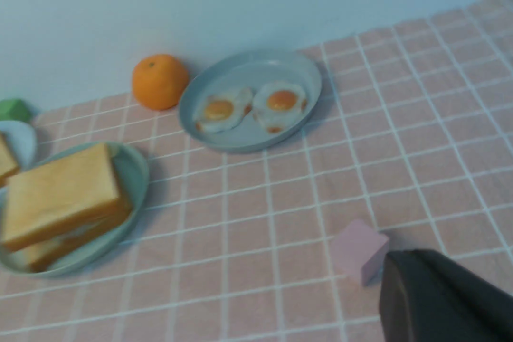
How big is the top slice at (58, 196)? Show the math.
Actual size ≈ 12.2 cm
Endpoints: (3, 218), (115, 175)
Size in pixels = √((115 − 3)² + (218 − 175)²) = 120 px
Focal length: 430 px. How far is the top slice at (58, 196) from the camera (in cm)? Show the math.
Depth = focal length × actual size / size in pixels = 430 × 12.2 / 120 = 43.7 cm
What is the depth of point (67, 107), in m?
0.682
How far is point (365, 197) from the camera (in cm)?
43.1
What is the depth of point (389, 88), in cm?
53.1
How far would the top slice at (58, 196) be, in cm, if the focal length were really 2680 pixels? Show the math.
Depth = focal length × actual size / size in pixels = 2680 × 12.2 / 120 = 272.5 cm
